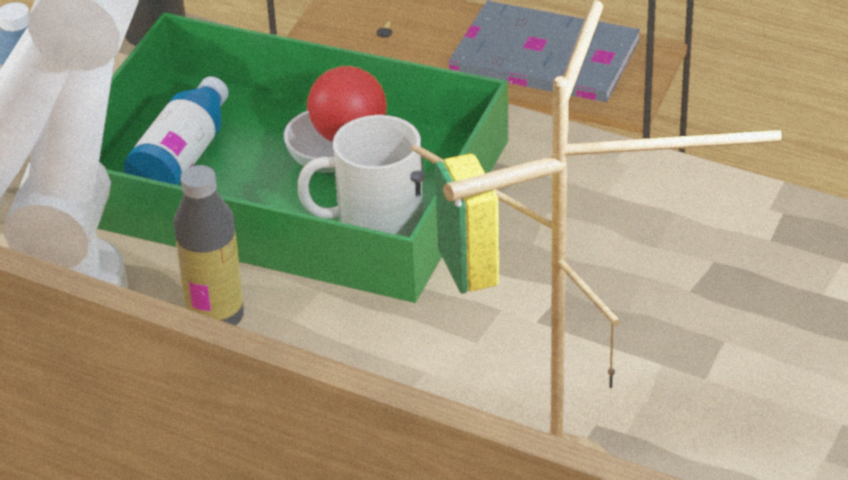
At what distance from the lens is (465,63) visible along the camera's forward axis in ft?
10.748

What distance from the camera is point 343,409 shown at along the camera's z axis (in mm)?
1341

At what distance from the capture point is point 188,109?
215.9 cm

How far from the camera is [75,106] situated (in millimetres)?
1854

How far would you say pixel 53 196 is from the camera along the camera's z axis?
75.68 inches

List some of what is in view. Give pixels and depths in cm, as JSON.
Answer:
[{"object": "mug", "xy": [371, 176], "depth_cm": 200.3}, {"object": "bottle", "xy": [179, 134], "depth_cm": 213.3}]

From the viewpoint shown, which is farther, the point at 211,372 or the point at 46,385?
the point at 46,385

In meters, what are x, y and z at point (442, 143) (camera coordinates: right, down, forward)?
(0.019, -0.098, 2.194)

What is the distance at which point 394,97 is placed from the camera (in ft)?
7.255

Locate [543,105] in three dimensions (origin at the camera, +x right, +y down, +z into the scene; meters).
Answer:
(0.177, -0.200, 3.223)

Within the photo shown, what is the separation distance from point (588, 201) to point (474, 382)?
10.85 inches

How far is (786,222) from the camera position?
208.7 cm

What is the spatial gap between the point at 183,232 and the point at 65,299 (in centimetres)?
51.5

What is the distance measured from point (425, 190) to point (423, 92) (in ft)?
0.377

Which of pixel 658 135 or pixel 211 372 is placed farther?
pixel 658 135

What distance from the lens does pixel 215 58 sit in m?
2.268

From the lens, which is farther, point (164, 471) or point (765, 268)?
point (765, 268)

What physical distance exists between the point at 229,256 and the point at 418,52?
143.1 centimetres
